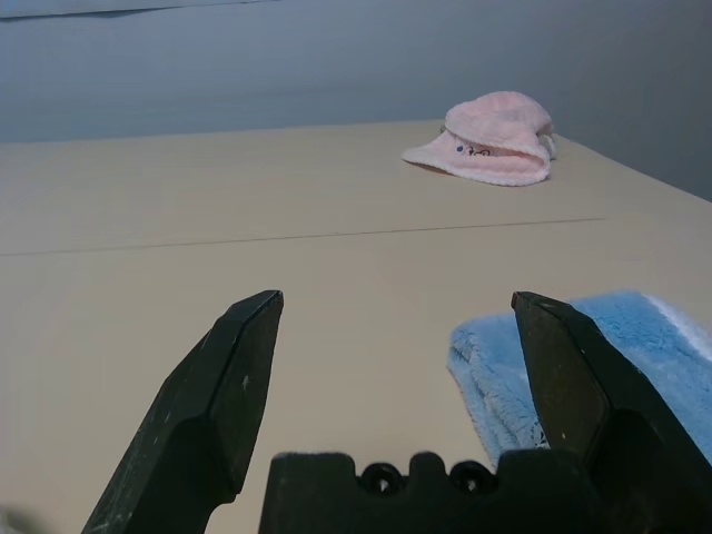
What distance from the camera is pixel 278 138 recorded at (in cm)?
85.0

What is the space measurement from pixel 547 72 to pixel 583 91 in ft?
0.358

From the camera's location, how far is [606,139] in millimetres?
1080

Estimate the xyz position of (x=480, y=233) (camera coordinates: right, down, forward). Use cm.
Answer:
(12.7, -3.2, 43.0)

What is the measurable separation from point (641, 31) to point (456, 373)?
1050mm

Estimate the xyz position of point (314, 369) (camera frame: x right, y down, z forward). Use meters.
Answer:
(-0.021, 0.063, 0.266)

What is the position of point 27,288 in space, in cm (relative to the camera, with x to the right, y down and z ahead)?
(-27.0, 1.9, 36.6)

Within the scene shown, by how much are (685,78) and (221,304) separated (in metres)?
1.206

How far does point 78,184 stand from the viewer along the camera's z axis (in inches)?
24.76

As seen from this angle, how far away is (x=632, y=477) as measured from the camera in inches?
2.89

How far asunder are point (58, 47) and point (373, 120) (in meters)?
0.629

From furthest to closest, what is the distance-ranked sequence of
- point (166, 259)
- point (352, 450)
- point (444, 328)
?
point (166, 259)
point (444, 328)
point (352, 450)

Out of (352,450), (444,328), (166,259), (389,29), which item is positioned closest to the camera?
(352,450)

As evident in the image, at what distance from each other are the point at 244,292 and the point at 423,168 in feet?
1.250

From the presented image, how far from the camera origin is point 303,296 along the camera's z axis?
0.340m

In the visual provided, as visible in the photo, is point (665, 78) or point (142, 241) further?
point (665, 78)

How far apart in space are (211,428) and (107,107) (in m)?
1.005

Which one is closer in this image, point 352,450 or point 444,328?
point 352,450

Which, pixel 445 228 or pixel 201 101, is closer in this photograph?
pixel 445 228

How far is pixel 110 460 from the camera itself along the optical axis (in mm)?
213

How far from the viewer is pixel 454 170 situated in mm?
602

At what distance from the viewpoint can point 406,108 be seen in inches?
38.00

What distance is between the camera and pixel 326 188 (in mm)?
567
